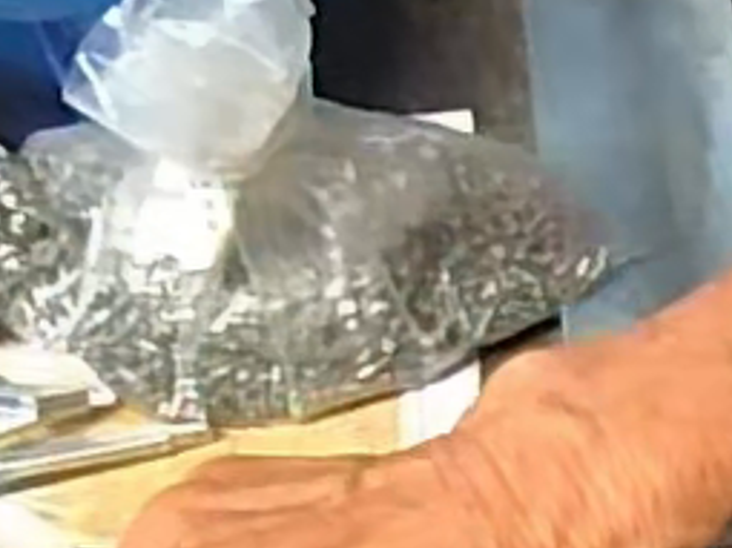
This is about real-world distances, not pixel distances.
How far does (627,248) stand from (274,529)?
4.95 inches

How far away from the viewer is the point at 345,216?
339 millimetres

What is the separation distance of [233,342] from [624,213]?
9.4 cm

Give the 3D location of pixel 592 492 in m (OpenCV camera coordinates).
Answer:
(0.037, 0.036, 0.267)

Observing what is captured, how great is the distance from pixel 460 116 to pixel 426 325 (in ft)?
0.241

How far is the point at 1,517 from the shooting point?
362 mm

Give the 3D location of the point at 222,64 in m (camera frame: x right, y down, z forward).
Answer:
(-0.025, -0.037, 0.283)

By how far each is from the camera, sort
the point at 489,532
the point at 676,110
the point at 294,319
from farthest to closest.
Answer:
the point at 676,110 > the point at 294,319 > the point at 489,532

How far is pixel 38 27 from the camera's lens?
0.363m

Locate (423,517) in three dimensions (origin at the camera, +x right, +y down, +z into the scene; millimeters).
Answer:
(9, 40, 270)

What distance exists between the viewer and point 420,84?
415mm

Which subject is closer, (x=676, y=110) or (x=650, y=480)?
(x=650, y=480)

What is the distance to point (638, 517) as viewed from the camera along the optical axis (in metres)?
0.267

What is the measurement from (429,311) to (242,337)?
0.136 feet

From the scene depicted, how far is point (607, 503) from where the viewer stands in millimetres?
267

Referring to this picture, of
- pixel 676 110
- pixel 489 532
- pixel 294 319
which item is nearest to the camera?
pixel 489 532

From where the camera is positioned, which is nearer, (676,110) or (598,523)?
(598,523)

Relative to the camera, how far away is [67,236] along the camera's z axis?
368mm

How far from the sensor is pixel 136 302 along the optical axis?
1.189 feet

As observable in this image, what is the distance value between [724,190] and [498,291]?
0.197 ft

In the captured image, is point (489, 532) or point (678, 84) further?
point (678, 84)

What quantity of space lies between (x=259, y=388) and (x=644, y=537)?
119mm

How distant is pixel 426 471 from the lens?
280 millimetres
